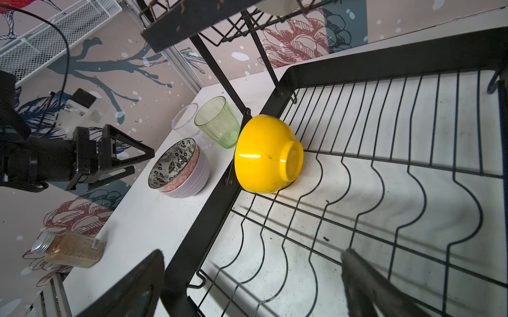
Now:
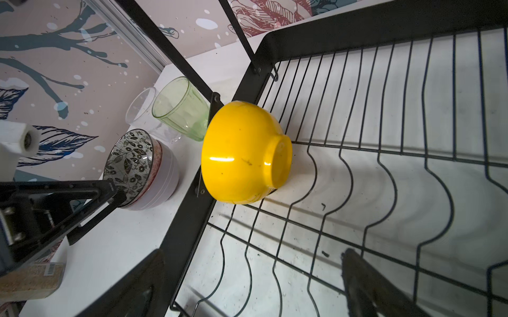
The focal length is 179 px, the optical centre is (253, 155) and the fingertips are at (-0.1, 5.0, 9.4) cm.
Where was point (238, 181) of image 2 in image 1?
[260, 170]
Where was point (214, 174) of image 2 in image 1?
[243, 164]
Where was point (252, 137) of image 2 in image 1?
[273, 139]
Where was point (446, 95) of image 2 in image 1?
[429, 120]
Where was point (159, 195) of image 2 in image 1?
[193, 187]
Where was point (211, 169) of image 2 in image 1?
[241, 160]
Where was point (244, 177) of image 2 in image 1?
[265, 167]
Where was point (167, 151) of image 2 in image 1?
[203, 154]
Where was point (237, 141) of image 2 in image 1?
[262, 141]
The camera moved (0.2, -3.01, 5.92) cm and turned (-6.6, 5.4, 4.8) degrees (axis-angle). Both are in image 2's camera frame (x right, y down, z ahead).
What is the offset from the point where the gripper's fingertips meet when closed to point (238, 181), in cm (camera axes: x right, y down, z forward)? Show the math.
In image 1: (260, 170)
Lens distortion: small
Without the rotation = (260, 170) rotated by (6.6, -5.4, -4.8) degrees = (243, 149)
Parallax in y = 149 − 181 = -32 px
Pixels from centre = 149 − 155 = -6 px
Depth = (focal length × move down − pixels from centre × move ahead) / parallax = (179 × (-3.01) − (-6) × 5.92) / (-32) = (-538.79 − (-35.52)) / (-32) = -503.27 / (-32) = 15.7 cm
Right of the camera ≈ -1.3 cm
Down from the camera ≈ 2.1 cm
Offset = (right, down, depth) − fingertips = (-1.3, 2.1, 15.7) − (-0.1, 5.0, 9.4) = (-1.2, -2.9, 6.3) cm
Between the fingers? no
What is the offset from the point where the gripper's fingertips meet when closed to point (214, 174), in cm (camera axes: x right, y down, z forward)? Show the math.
In image 1: (243, 164)
Lens distortion: small
Without the rotation = (243, 164) rotated by (6.6, -5.4, -4.8) degrees = (226, 145)
Parallax in y = 145 − 174 = -29 px
Pixels from centre = 145 − 155 = -10 px
Depth = (focal length × move down − pixels from centre × move ahead) / parallax = (179 × (-3.01) − (-10) × 5.92) / (-29) = (-538.79 − (-59.2)) / (-29) = -479.59 / (-29) = 16.5 cm
Right of the camera ≈ -3.6 cm
Down from the camera ≈ 1.6 cm
Offset = (right, down, depth) − fingertips = (-3.6, 1.6, 16.5) − (-0.1, 5.0, 9.4) = (-3.5, -3.4, 7.1) cm
Between the fingers? no
